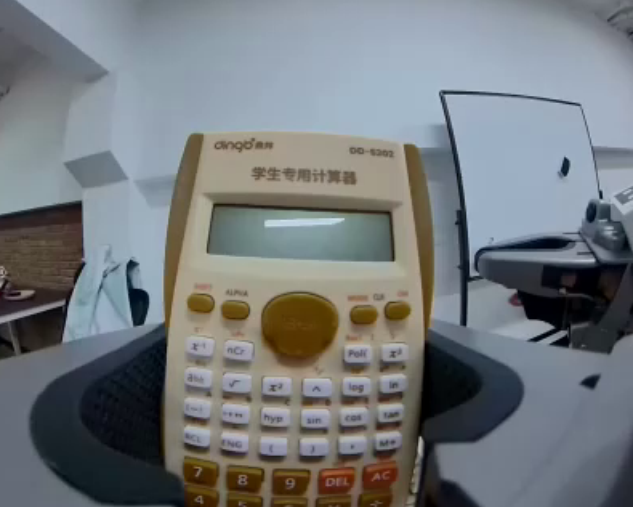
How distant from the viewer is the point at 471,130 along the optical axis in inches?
39.35

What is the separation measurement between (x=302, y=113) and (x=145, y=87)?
1.048 meters

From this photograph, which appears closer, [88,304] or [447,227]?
[88,304]

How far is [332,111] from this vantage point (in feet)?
3.669

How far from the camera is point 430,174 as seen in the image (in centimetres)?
134.9

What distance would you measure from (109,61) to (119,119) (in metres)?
0.400

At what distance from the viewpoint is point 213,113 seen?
1093mm

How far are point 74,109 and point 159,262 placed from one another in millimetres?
1128

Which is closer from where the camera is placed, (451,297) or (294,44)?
(294,44)

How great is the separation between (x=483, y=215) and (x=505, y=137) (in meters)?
0.455

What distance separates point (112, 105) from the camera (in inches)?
34.96

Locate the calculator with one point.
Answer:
[302, 336]

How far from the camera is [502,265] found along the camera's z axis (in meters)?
0.196

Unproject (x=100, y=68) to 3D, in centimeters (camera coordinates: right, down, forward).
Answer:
(-124.0, -99.8, 78.7)

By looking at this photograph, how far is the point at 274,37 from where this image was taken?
1.052 metres

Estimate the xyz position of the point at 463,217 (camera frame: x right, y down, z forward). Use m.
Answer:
(0.685, -0.141, 1.043)

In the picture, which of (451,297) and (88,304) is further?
(451,297)

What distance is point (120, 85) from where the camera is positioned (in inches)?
35.98
